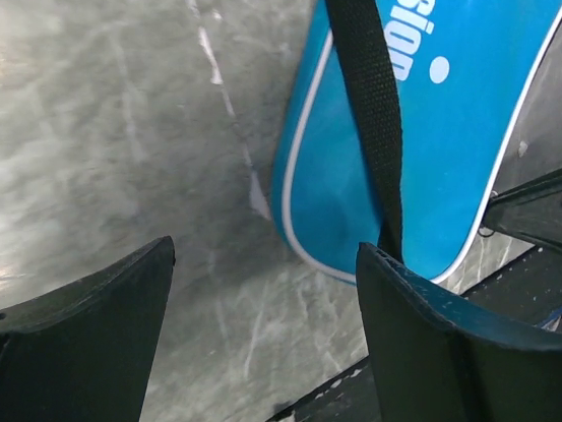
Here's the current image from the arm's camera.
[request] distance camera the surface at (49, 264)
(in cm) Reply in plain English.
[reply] 15.3 cm.
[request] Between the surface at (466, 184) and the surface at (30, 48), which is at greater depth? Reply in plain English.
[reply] The surface at (466, 184) is more distant.
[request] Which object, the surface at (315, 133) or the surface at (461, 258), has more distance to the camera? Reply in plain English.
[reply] The surface at (461, 258) lies farther out.
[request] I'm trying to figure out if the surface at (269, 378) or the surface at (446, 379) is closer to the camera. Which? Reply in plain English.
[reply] It looks like the surface at (446, 379) is nearer.
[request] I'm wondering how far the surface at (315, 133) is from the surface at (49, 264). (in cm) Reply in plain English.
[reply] I get 11.5 cm.
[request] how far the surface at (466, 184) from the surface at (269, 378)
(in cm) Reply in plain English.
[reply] It's about 13.7 cm.
